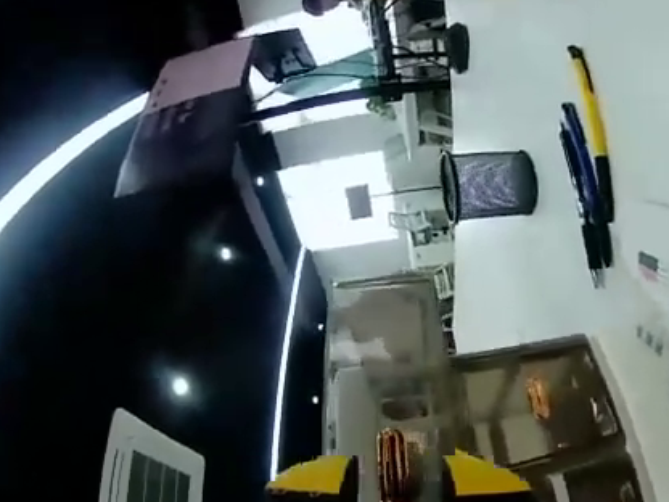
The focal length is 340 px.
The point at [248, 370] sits 3.72 metres from the camera.
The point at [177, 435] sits 2.34 metres from the camera.
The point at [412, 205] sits 5.02 metres from the camera.
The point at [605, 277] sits 0.20 metres from the camera.
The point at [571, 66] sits 0.20 metres from the camera.
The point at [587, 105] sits 0.18 metres from the camera.
